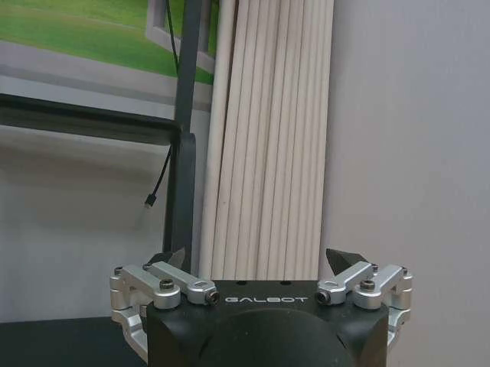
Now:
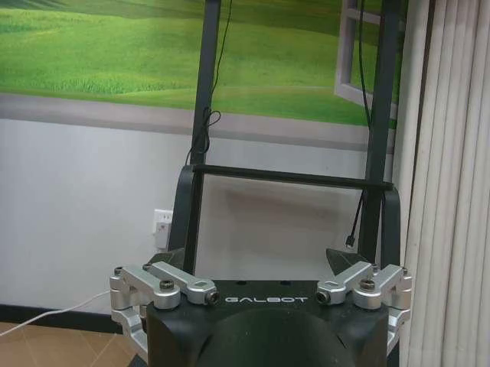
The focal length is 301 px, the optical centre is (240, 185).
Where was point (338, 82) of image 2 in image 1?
[150, 24]
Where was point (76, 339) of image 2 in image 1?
out of view
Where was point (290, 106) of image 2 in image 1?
[89, 43]
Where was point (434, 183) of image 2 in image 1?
[243, 138]
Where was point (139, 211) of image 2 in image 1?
out of view
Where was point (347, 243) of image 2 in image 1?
[146, 202]
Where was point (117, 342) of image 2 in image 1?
out of view
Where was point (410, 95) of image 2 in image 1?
[220, 43]
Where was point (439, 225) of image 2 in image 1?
[249, 182]
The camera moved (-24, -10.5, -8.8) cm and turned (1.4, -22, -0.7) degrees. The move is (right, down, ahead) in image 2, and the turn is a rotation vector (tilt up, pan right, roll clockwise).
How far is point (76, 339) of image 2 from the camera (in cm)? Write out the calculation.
Same point in image 1: out of view, so can't triangulate
Estimated depth ≈ 96.1 cm
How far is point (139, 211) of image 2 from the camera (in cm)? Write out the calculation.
Same point in image 1: out of view, so can't triangulate
Estimated depth ≈ 101.1 cm
